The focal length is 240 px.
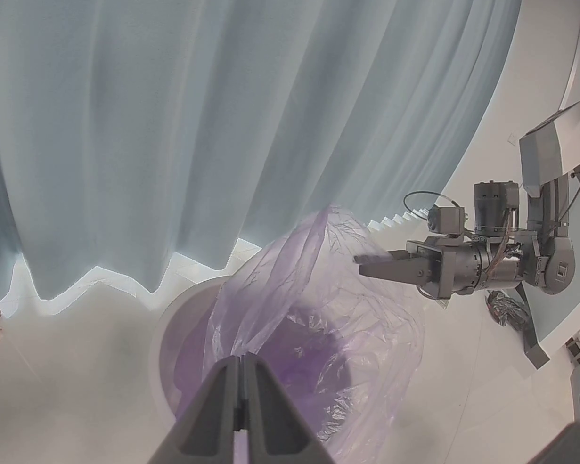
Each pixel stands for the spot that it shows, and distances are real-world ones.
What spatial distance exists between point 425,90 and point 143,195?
37.18 inches

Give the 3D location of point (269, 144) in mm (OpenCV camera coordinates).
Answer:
(-33, -157, 427)

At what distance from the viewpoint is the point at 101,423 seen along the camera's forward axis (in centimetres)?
24.1

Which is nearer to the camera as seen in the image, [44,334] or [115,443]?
[115,443]

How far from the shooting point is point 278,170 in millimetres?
601

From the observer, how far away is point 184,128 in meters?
0.32

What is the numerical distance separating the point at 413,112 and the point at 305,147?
0.54 m

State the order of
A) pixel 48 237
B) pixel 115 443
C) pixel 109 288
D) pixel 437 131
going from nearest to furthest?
pixel 115 443 < pixel 48 237 < pixel 109 288 < pixel 437 131

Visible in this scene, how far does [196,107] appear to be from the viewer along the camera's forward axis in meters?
0.34

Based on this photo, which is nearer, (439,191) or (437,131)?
(437,131)

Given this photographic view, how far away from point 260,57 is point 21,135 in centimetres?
36.6

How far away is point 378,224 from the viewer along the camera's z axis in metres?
1.29

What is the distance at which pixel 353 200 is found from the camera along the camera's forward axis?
3.086ft

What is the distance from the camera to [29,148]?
0.19 meters

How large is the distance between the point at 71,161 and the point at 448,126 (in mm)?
1519

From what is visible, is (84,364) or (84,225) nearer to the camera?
(84,364)

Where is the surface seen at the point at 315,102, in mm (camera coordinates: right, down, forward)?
(65, -284, 513)

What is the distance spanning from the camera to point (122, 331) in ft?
1.24

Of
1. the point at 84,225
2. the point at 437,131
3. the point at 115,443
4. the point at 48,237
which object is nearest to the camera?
the point at 115,443

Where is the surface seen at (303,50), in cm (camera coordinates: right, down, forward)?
(3.5, -28.9, 34.2)

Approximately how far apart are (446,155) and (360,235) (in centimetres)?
158.0

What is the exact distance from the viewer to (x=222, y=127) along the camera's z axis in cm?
40.8

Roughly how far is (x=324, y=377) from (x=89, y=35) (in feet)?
1.67
